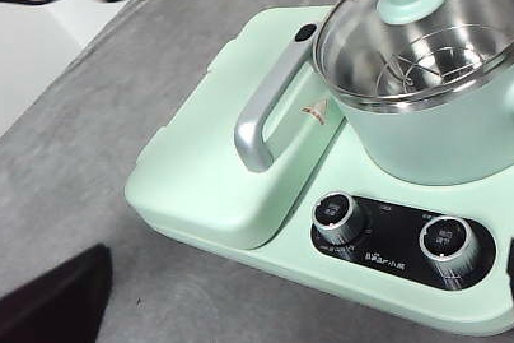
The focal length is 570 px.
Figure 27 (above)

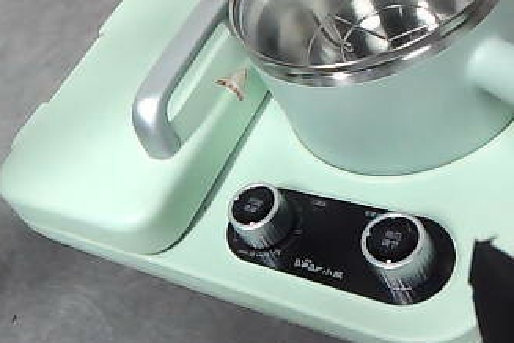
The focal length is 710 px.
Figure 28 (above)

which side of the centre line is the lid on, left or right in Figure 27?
right
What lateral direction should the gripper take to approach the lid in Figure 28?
right
